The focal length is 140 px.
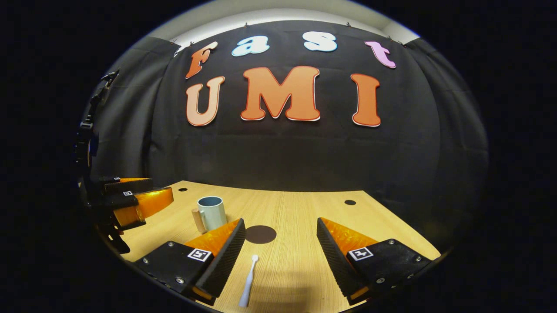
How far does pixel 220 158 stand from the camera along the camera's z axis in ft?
2.234

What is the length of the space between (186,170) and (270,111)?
632 mm

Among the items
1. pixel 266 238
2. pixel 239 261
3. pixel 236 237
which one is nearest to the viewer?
pixel 236 237

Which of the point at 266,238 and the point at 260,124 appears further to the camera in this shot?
the point at 260,124

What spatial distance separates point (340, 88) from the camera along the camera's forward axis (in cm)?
49.1

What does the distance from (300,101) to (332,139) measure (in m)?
0.231

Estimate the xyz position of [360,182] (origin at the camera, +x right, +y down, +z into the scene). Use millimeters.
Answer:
(393, 122, 590)

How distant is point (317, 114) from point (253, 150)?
0.340 metres

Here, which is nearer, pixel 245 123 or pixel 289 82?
pixel 289 82

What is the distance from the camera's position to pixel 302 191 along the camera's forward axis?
0.643 meters

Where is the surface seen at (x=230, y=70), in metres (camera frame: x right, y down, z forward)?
(-0.268, -0.553, 0.559)

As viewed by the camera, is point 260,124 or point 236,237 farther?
point 260,124

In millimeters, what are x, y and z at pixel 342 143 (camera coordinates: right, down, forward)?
(268, -84, 557)

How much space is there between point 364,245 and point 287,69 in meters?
0.706

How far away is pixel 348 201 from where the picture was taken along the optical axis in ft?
1.595

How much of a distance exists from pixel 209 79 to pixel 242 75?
0.227 m

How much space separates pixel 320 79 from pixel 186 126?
784mm

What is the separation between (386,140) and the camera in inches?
20.10

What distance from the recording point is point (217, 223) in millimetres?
304

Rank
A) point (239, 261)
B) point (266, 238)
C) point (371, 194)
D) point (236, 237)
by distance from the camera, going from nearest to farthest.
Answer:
point (236, 237) → point (239, 261) → point (266, 238) → point (371, 194)

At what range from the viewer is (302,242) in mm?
277

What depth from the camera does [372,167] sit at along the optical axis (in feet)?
1.832

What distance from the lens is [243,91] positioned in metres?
0.574
